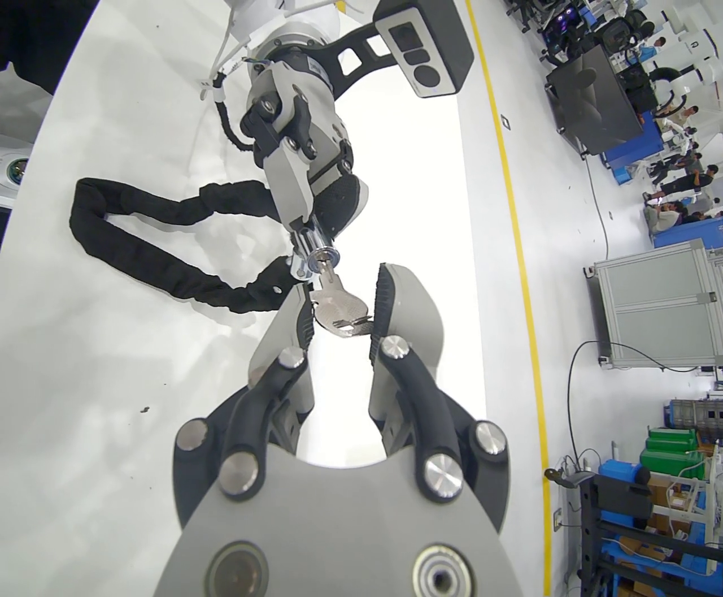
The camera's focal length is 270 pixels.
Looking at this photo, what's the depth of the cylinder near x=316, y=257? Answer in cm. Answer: ~14.5 centimeters
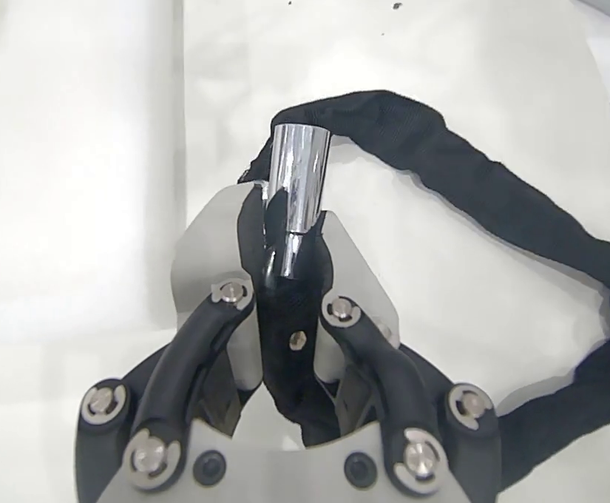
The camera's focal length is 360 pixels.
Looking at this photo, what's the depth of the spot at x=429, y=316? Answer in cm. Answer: ~17.7 centimeters
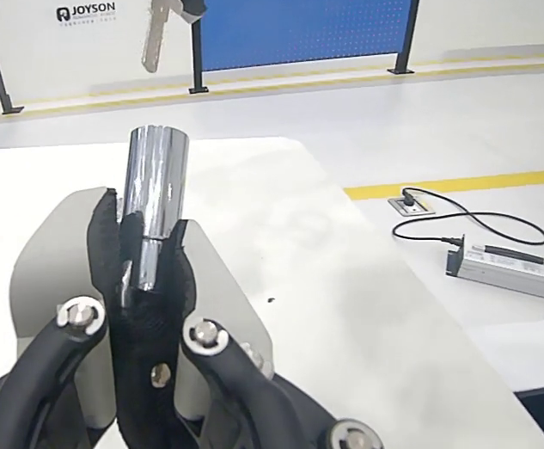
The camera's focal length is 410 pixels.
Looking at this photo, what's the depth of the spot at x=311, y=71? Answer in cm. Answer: ~329.0 centimeters
